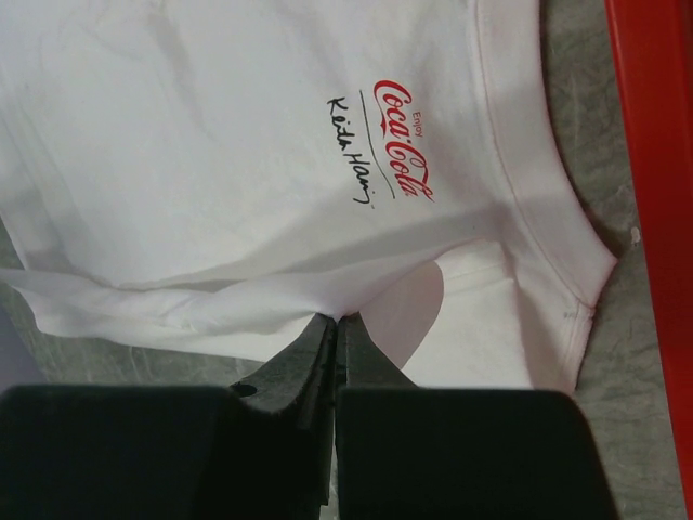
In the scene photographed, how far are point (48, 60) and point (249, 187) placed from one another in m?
0.23

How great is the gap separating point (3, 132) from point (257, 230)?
1.160 feet

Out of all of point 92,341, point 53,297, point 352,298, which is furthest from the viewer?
point 92,341

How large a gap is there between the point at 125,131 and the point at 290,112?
0.564ft

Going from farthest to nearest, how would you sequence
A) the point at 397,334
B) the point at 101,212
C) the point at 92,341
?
the point at 92,341
the point at 101,212
the point at 397,334

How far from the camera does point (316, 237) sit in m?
0.28

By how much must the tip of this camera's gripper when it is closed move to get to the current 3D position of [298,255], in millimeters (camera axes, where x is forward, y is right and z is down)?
(143, -34, -20)

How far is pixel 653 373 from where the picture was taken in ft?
0.66

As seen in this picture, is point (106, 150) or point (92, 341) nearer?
point (106, 150)

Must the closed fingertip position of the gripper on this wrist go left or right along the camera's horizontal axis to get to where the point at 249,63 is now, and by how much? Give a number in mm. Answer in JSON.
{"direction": "left", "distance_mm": 58}

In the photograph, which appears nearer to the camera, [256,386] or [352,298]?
[256,386]

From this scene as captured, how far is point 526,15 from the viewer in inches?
6.85

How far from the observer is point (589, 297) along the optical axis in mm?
203

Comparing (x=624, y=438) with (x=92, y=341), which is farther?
(x=92, y=341)

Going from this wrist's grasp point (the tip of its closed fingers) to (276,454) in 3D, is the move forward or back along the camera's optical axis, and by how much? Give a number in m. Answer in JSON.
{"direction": "back", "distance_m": 0.097}

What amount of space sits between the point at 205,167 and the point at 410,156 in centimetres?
16.2

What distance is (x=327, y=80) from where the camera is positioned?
231 mm

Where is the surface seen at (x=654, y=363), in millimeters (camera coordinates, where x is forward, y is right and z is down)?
(199, 142, 50)

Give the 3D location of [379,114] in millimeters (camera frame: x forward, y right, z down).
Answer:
(223, 13, -75)

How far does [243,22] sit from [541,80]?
170mm

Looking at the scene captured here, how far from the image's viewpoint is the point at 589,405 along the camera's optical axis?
22.4 centimetres

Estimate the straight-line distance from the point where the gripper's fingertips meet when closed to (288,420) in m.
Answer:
0.11

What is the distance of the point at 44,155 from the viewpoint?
421 mm

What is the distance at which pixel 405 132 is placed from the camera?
0.722 feet

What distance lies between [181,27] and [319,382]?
0.28m

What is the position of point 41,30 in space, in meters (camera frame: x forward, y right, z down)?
(0.345, -0.257, -0.186)

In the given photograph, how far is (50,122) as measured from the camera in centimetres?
39.3
